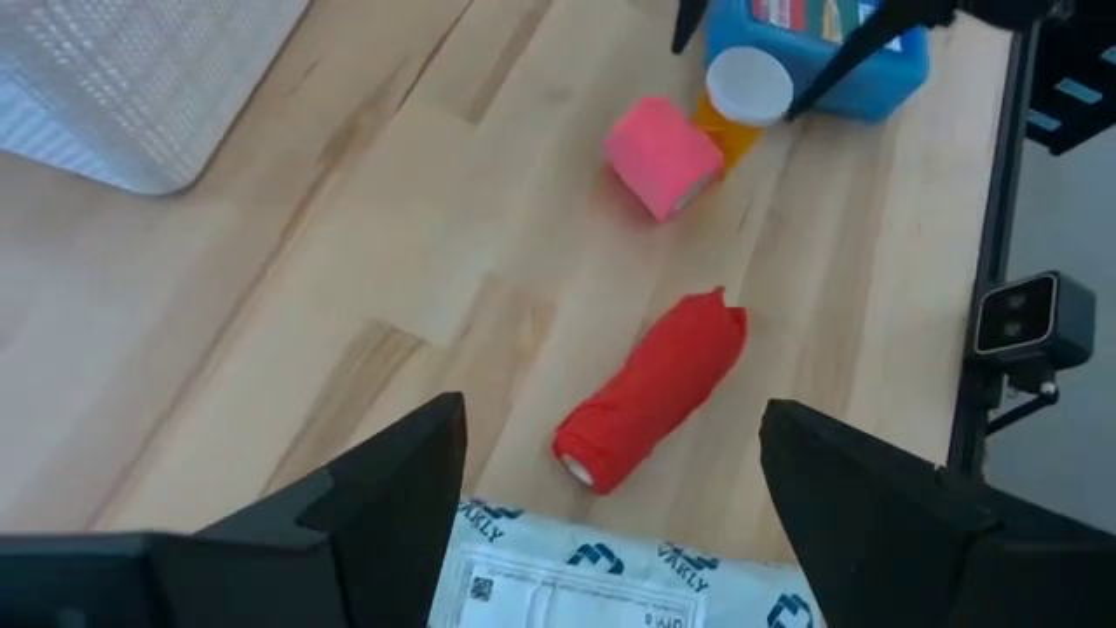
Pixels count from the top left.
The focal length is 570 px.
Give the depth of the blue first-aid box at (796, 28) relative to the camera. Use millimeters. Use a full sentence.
Looking through the camera, the blue first-aid box at (796, 28) is about 356 mm away.

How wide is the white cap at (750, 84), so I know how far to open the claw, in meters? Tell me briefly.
The white cap at (750, 84) measures 0.048 m across.

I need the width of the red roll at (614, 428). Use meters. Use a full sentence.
From the image, the width of the red roll at (614, 428) is estimated at 0.043 m.

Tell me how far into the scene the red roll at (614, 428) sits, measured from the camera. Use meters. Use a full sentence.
Seen from the camera, the red roll at (614, 428) lies at a depth of 0.287 m.

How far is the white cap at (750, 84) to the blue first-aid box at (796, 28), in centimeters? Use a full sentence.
The direct distance between the white cap at (750, 84) and the blue first-aid box at (796, 28) works out to 8.6 cm.

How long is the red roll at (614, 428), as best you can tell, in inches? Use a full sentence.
The estimate for the length of the red roll at (614, 428) is 5.1 in.

